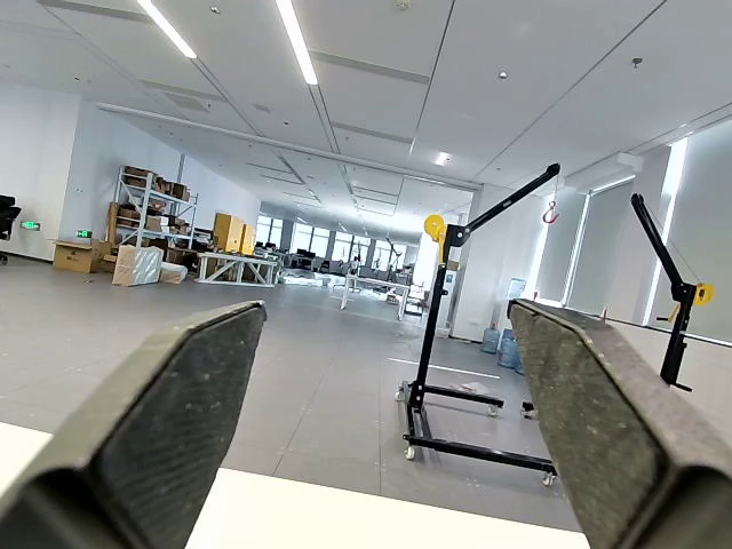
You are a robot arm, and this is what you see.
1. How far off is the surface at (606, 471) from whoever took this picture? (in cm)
6.0 centimetres.
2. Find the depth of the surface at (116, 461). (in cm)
4.9 centimetres.
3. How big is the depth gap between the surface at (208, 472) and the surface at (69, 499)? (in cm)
2.8 centimetres.
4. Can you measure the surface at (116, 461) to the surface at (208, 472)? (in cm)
2.8 centimetres.
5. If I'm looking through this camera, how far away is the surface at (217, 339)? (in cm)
7.4 centimetres.
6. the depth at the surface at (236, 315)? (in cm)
8.3 centimetres.
